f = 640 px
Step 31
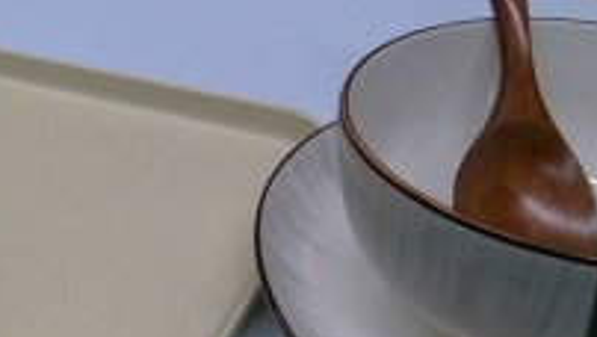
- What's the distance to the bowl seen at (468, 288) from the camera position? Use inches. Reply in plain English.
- The depth of the bowl seen at (468, 288) is 5.4 inches.
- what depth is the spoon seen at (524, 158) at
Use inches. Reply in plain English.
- The camera sees the spoon seen at (524, 158) at a depth of 7.5 inches.
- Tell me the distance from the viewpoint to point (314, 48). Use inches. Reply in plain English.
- Measured from the camera, point (314, 48) is 14.5 inches away.
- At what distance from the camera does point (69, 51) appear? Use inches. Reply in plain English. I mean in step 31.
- From where the picture was taken, point (69, 51) is about 14.1 inches away.
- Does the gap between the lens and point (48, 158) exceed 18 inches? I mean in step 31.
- No.
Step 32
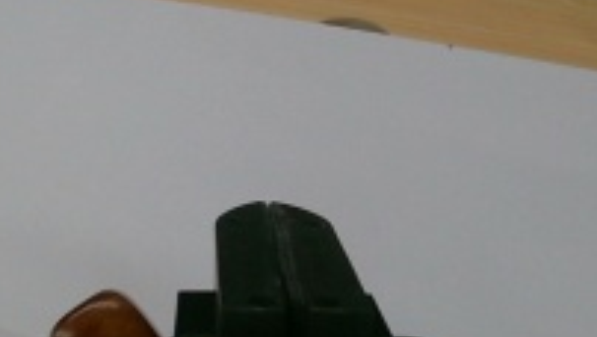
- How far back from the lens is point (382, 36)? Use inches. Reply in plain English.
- Point (382, 36) is at a depth of 13.4 inches.
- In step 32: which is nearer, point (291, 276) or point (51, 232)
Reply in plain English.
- Weighing point (291, 276) against point (51, 232) for camera distance, the nearer is point (291, 276).
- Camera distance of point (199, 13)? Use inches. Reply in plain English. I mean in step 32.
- Judging by eye, point (199, 13) is 13.7 inches from the camera.
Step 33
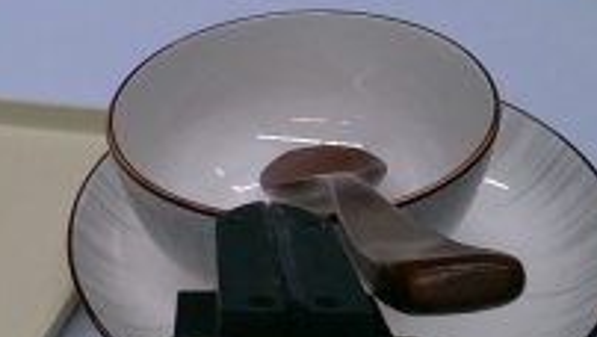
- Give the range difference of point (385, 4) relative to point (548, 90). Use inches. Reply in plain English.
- Behind point (548, 90), at a greater camera distance, sits point (385, 4), by 3.4 inches.
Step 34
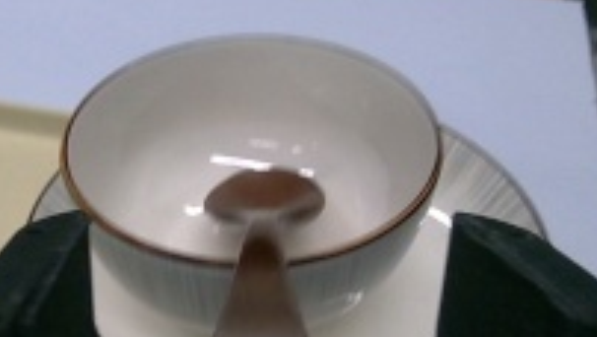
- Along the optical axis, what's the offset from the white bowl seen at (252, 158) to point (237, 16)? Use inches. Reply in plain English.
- The difference in camera distance, point (237, 16) minus the white bowl seen at (252, 158), is 7.0 inches.
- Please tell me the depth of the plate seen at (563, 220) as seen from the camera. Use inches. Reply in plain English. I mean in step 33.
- Judging by eye, the plate seen at (563, 220) is 9.1 inches from the camera.
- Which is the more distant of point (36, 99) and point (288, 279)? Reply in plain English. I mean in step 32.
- Between point (288, 279) and point (36, 99), the one that lies farther from the camera is point (36, 99).
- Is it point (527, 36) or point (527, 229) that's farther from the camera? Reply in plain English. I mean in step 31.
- Comparing point (527, 229) and point (527, 36), the more distant object is point (527, 36).
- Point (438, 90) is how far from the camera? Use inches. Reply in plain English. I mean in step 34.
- Point (438, 90) has a depth from the camera of 14.2 inches.
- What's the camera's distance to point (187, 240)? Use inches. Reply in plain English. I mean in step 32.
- Point (187, 240) appears at a camera distance of 9.9 inches.
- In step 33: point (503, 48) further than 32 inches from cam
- No.
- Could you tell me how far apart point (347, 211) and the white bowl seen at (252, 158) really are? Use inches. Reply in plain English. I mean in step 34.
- A straight line from point (347, 211) to the white bowl seen at (252, 158) would be 1.6 inches long.
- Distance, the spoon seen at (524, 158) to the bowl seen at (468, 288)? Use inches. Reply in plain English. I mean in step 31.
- The vector from the spoon seen at (524, 158) to the bowl seen at (468, 288) has a length of 2.7 inches.
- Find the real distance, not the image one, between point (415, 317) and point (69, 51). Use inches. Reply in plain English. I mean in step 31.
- Point (69, 51) lies at a distance from point (415, 317) of about 10.1 inches.
